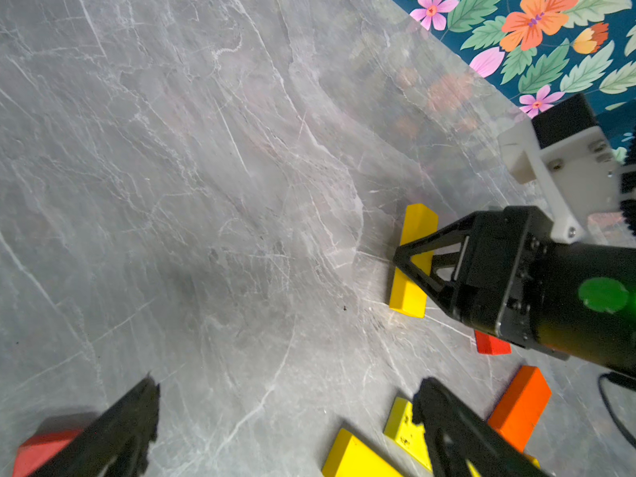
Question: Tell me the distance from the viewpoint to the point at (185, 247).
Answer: ~0.173 meters

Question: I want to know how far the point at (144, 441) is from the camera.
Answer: ~0.077 meters

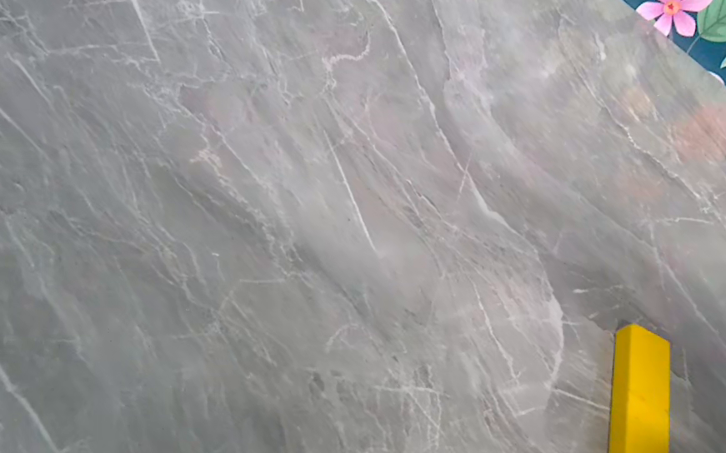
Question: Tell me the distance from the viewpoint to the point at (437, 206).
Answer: ~0.299 meters

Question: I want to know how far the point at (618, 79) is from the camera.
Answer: ~0.412 meters

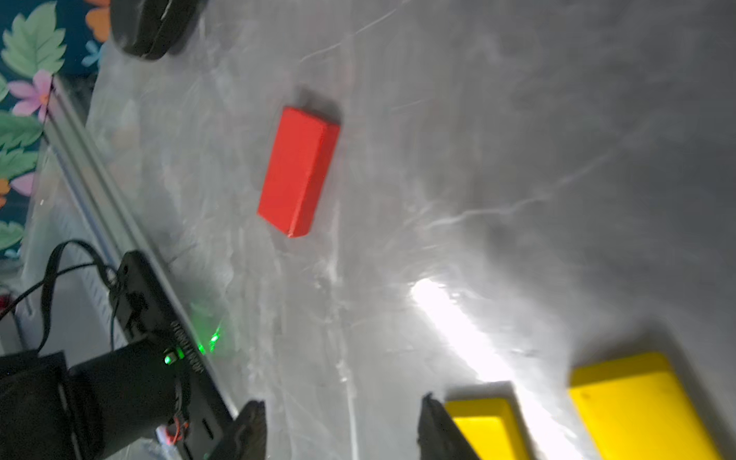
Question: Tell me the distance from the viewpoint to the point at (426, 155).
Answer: ~0.157 meters

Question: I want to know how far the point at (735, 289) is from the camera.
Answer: ~0.120 meters

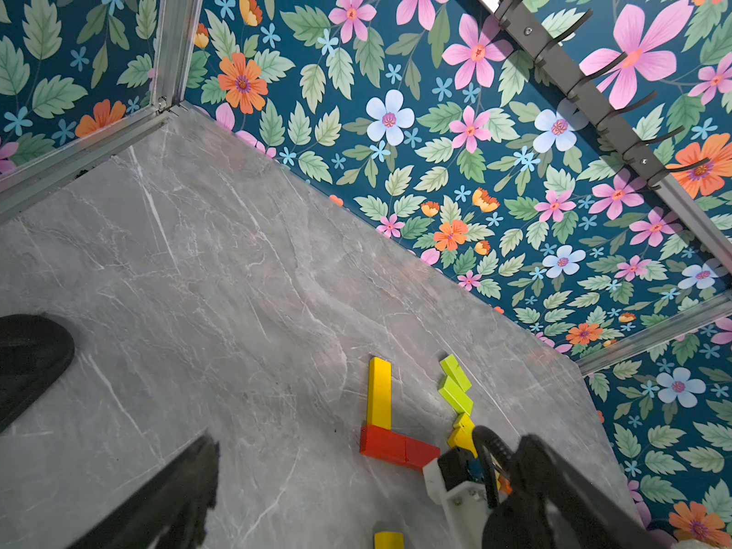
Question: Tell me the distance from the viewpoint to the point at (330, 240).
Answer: ~0.548 meters

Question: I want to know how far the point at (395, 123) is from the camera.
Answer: ~0.539 meters

